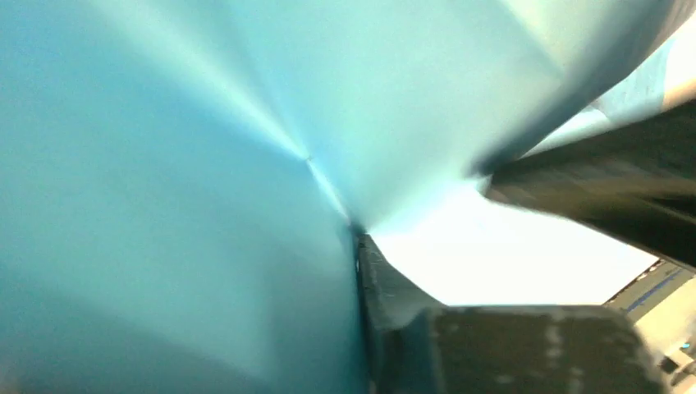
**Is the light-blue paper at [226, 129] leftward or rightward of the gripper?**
left

